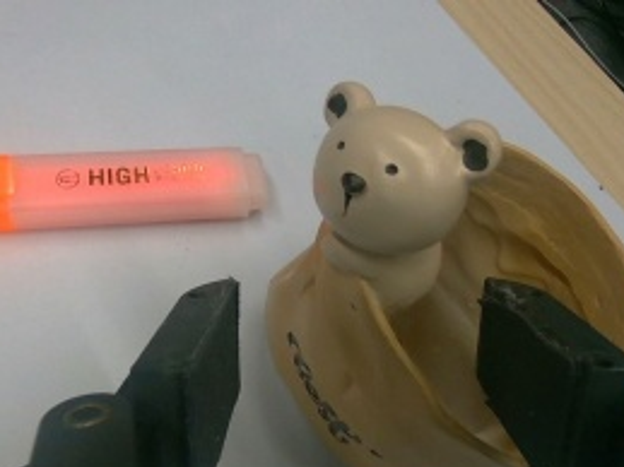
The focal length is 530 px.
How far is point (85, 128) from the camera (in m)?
0.190
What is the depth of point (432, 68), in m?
0.246
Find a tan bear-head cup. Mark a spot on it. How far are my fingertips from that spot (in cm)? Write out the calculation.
Where the fingertips would meet: at (355, 318), depth ~ 11.2 cm
Tan bear-head cup: at (449, 210), depth ~ 7.2 cm
Ahead = object depth - fingertip depth = 7.2 - 11.2 = -4.0 cm
Right of the fingertips ~ 1.0 cm
Down from the fingertips ~ -1.7 cm
Straight-line distance = sqrt(ahead**2 + right**2 + down**2) = sqrt((-4.0)**2 + 1.0**2 + (-1.7)**2) = 4.5 cm
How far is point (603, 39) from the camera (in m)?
1.399
